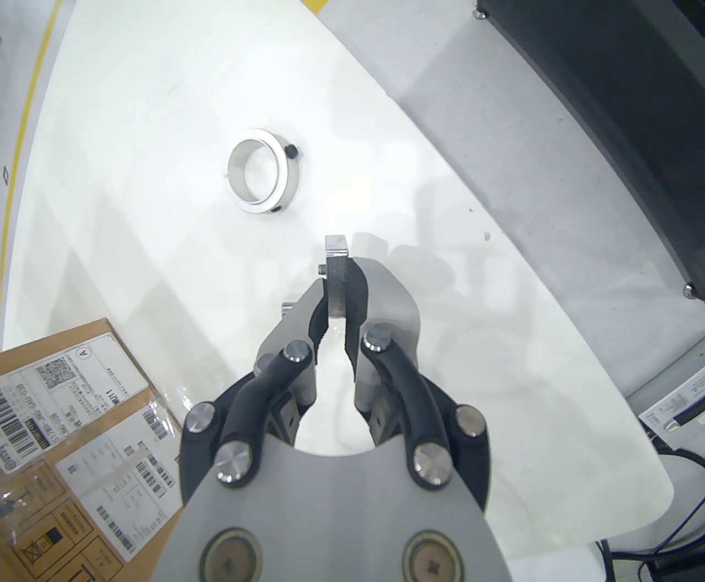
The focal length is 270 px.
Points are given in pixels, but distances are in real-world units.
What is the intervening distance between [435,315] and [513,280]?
0.144ft

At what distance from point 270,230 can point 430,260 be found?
0.10 meters

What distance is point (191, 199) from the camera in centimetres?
19.4

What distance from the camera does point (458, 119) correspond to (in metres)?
0.64

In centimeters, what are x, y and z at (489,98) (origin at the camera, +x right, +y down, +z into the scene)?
(35.5, -43.8, 60.3)

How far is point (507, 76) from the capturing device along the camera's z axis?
1.897 ft

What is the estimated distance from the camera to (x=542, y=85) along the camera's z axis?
0.55 m

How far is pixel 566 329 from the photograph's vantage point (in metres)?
0.13

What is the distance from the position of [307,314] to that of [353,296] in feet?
0.07

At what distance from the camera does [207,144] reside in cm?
17.7

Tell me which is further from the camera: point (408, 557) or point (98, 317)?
point (98, 317)

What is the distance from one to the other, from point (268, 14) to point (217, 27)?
0.04 metres

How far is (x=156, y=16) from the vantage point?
0.551 ft

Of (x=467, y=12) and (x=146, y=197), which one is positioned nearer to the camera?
(x=146, y=197)

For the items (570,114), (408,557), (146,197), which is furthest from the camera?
(570,114)

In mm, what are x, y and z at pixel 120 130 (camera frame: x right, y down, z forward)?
(-186, -124, 206)

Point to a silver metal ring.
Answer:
[264, 171]

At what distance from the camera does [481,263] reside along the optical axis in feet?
0.44

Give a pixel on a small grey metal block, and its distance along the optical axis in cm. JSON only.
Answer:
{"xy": [336, 273], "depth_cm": 11.7}
